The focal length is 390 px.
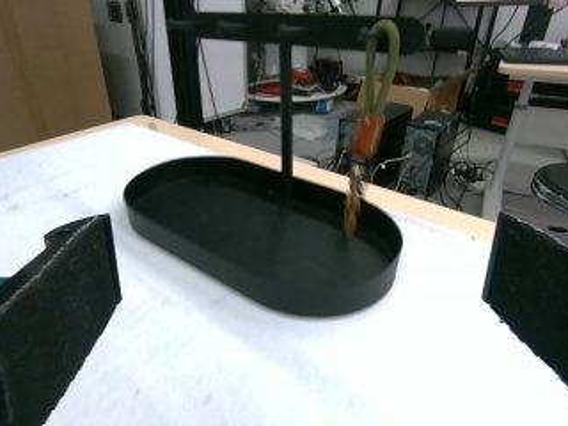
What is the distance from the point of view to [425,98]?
91.08 inches

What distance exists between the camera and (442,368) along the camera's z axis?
25.1cm

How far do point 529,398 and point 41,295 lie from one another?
10.63 inches

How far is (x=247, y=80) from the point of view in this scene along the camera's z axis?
2681 millimetres

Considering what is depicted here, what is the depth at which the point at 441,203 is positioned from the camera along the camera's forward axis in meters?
1.831

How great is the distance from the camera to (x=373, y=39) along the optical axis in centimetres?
27.7

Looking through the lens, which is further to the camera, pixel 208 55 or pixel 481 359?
pixel 208 55

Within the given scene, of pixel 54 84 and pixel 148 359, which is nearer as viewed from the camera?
pixel 148 359

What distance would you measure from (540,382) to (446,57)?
119.16 inches

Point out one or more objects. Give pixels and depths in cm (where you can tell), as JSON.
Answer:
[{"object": "black T-shaped stand", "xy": [286, 98], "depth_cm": 35.9}, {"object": "black oval tray", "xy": [176, 228]}, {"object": "keychain", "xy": [362, 134]}]

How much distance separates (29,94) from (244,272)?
5.795 feet

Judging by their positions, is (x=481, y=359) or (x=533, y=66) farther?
(x=533, y=66)

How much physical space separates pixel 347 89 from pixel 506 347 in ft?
10.834

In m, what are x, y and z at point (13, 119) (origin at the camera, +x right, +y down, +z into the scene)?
(-1.155, -0.398, 1.563)

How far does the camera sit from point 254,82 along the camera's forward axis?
302.1 cm

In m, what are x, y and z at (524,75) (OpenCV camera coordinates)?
(0.732, -0.420, 1.221)

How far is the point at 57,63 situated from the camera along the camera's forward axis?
1.640m

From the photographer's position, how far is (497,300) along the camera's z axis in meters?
0.092
